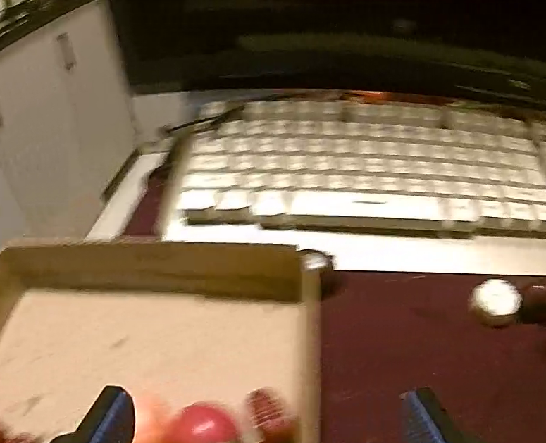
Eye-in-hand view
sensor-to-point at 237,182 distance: 30.4cm.
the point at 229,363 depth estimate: 22.0cm.
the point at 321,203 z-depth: 28.9cm.
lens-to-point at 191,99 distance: 39.4cm.
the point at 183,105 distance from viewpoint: 39.2cm.
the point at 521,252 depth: 27.5cm.
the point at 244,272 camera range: 24.7cm.
